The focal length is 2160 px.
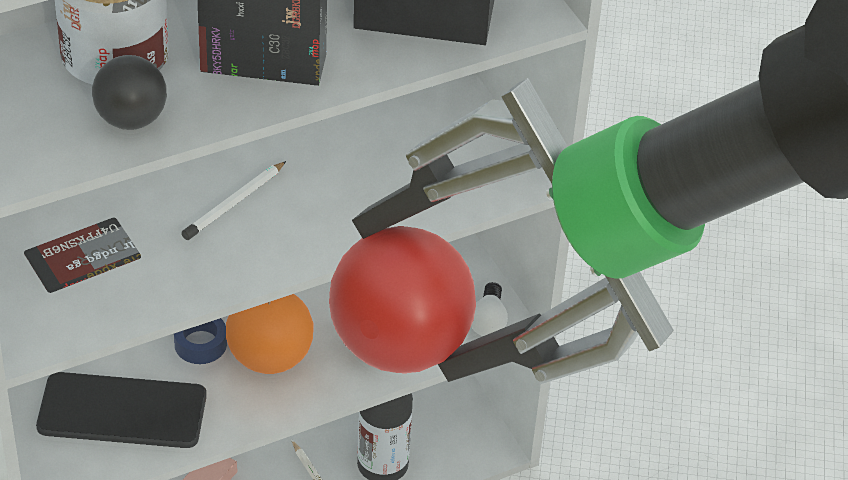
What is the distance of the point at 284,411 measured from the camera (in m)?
1.968

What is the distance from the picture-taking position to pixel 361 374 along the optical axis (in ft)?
6.569

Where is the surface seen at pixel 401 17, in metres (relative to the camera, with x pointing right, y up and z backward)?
(-0.018, 0.179, -1.732)

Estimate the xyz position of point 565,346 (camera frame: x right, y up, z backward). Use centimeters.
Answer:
(5.7, -4.3, -87.2)

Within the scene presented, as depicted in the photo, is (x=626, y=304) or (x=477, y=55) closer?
(x=626, y=304)

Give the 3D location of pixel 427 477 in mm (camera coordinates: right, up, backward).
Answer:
(4, -239, -2165)

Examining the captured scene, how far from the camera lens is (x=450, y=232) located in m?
1.865

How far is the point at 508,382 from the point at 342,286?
1310 mm

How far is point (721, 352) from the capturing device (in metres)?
2.309

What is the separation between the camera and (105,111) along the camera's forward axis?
1.627 metres

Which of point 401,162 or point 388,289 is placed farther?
point 401,162

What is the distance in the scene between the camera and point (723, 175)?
777 millimetres

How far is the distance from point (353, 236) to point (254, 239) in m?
0.085

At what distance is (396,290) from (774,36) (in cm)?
187.7

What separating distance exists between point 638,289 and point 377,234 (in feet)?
0.371

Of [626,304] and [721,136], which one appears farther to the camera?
[626,304]

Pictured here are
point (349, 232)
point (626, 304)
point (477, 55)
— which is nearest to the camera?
point (626, 304)

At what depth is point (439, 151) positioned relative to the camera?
845 millimetres

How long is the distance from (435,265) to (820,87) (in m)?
0.196

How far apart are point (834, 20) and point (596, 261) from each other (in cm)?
14.2

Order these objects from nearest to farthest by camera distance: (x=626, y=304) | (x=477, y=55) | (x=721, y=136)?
1. (x=721, y=136)
2. (x=626, y=304)
3. (x=477, y=55)

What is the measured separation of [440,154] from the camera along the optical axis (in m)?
0.846

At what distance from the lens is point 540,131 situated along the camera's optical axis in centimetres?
82.5
